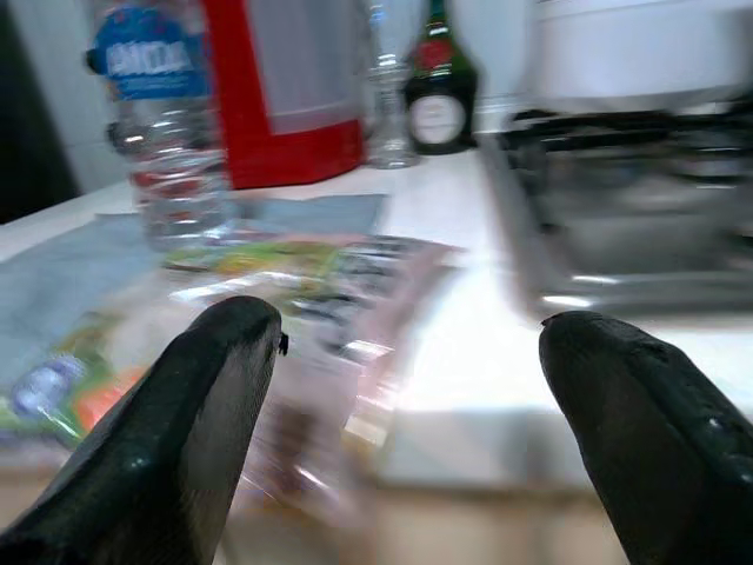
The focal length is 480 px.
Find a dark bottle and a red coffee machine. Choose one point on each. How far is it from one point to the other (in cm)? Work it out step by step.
Dark bottle: pixel (442, 85), depth ≈ 50.0 cm
Red coffee machine: pixel (284, 53), depth ≈ 40.7 cm
Difference across the image ≈ 15.0 cm
Depth difference = 50.0 - 40.7 = 9.3 cm
Straight-line distance = √(difference across the image² + depth difference²) = √(15.0² + 9.3²) = 17.6 cm
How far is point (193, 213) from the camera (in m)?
0.287
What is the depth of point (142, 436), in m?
0.058
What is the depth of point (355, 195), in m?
0.410
